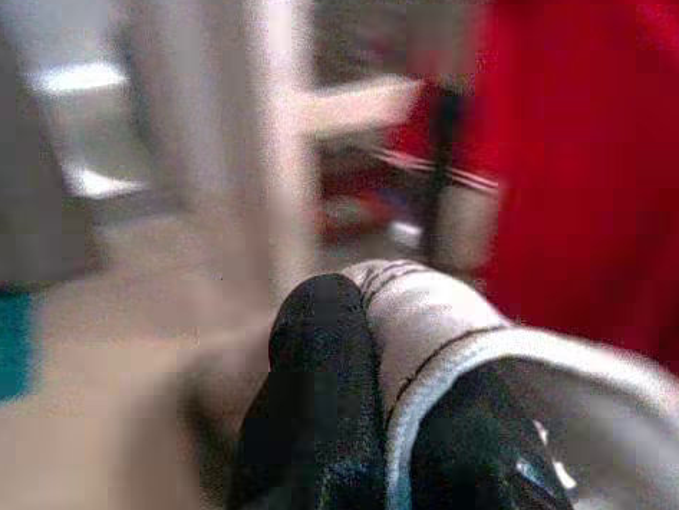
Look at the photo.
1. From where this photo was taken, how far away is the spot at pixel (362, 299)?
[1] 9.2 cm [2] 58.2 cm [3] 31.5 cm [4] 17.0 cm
[1]
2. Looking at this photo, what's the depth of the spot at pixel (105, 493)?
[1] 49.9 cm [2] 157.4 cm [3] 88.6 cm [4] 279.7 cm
[3]
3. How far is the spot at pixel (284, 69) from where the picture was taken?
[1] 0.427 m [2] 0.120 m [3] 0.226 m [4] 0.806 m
[4]
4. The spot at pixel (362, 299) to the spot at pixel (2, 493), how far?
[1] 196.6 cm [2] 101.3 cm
[2]
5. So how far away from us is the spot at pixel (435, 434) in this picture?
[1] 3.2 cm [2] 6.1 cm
[2]
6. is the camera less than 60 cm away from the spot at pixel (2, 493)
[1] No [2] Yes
[1]
